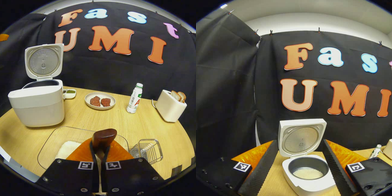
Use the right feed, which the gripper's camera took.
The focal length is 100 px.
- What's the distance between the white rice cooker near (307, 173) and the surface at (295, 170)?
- 0.072 metres
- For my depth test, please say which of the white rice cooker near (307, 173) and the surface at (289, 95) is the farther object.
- the surface at (289, 95)
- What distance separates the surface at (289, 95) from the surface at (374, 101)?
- 0.812 metres
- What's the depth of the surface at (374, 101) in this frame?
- 0.662 metres
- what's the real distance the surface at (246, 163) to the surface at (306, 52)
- 0.952 metres
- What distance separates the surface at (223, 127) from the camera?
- 0.526 metres
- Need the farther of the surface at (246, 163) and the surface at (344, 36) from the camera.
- the surface at (344, 36)
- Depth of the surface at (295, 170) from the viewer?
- 0.417 metres
